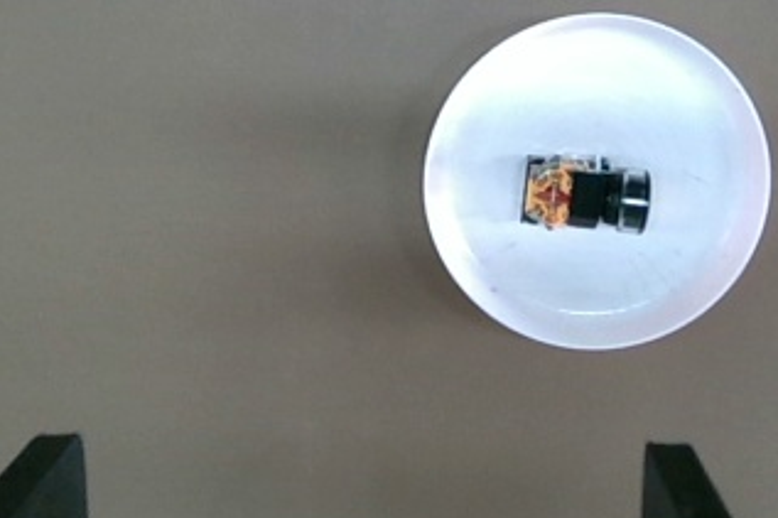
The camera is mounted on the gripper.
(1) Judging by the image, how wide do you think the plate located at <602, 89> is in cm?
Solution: Approx. 18.6 cm.
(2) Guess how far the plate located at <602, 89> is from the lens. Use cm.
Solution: Approx. 51.3 cm.
